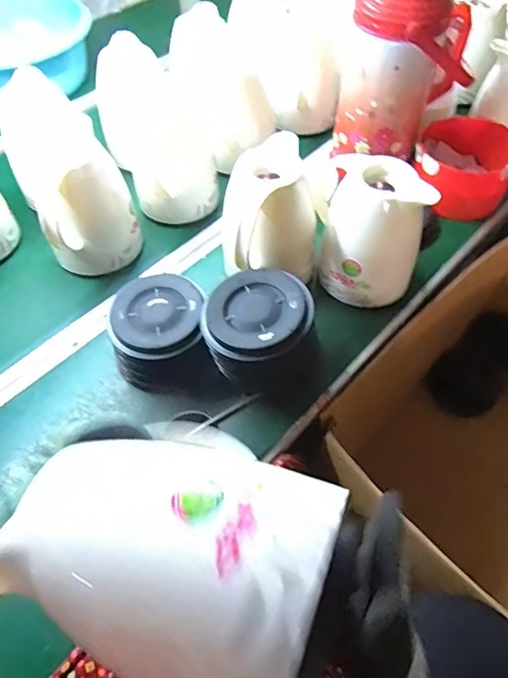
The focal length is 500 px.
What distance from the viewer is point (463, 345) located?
3.732 feet

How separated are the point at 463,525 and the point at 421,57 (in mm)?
915

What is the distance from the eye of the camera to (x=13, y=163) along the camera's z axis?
866mm

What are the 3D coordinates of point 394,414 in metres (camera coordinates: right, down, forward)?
(0.327, 0.175, 1.146)

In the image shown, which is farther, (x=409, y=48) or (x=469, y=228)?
(x=469, y=228)

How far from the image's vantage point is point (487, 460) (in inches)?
43.32

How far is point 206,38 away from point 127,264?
0.53 meters

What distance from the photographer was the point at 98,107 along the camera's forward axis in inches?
38.65

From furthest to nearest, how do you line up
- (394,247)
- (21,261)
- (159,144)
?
(159,144)
(21,261)
(394,247)

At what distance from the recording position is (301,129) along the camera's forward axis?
3.463 feet

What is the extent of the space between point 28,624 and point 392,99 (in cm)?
91.4

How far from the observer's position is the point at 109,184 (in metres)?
0.76

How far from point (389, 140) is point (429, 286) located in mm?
275

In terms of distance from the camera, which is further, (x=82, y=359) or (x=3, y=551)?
(x=82, y=359)

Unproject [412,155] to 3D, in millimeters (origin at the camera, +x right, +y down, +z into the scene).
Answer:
(303, -351, 939)

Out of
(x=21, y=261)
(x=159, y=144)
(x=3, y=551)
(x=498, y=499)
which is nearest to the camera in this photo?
(x=3, y=551)

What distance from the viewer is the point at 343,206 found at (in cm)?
70.8

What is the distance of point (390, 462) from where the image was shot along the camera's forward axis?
3.756 ft

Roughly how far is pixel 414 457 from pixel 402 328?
474 mm

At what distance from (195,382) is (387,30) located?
0.62 metres

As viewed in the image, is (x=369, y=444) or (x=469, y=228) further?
(x=369, y=444)

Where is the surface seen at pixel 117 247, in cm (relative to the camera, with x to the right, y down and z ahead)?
(-22.8, -15.3, 83.1)

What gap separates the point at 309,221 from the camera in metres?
0.75
